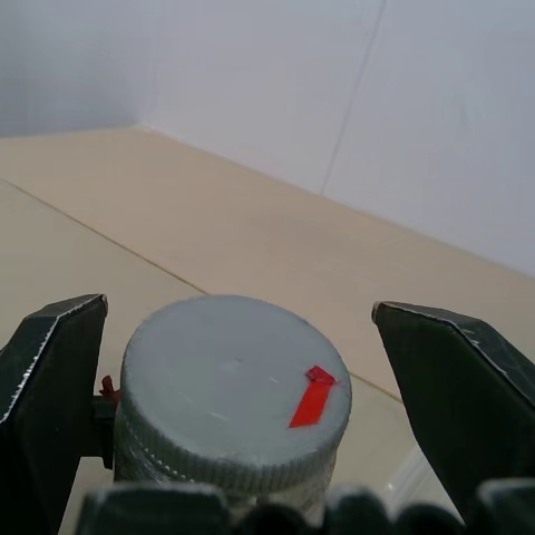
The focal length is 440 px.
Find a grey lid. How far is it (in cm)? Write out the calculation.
Pixel: (215, 367)
Edge pixels: (123, 368), (348, 417)
Span in the image = sqrt((348 - 123)**2 + (417 - 368)**2) = 230 px
Real span ~ 4.4 cm
Depth = focal length * real span / span in the image = 440 * 4.4 / 230 = 8.4 cm
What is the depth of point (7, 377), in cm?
6.2
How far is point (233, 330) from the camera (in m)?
0.09
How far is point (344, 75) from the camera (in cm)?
62.3
